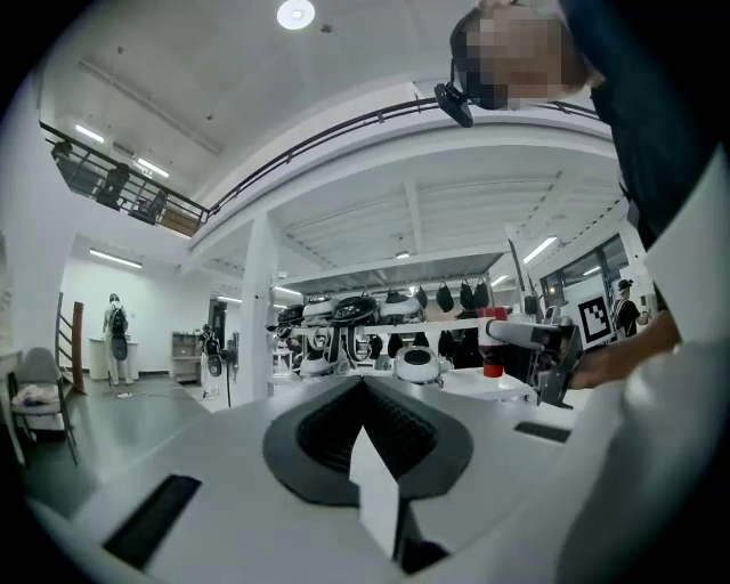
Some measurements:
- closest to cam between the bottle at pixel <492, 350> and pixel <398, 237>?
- The bottle at pixel <492, 350>
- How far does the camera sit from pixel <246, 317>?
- 138 cm
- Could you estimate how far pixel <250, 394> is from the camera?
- 121 cm
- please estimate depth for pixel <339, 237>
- 275 cm
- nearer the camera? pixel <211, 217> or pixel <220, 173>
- Pixel <211, 217>
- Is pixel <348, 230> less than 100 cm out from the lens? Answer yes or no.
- No
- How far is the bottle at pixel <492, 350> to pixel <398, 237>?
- 284 cm
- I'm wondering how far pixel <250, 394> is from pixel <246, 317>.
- 68 cm
